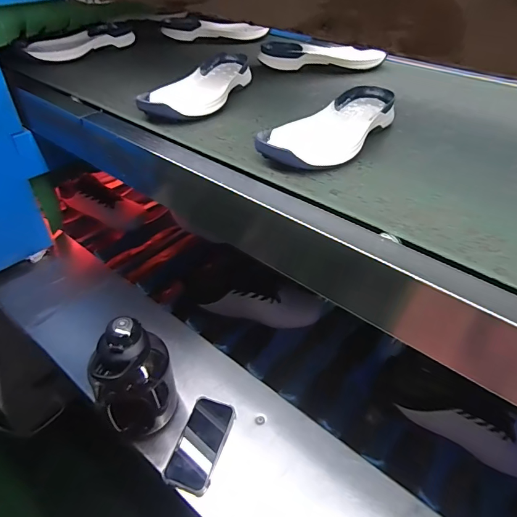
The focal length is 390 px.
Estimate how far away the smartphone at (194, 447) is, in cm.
67.8
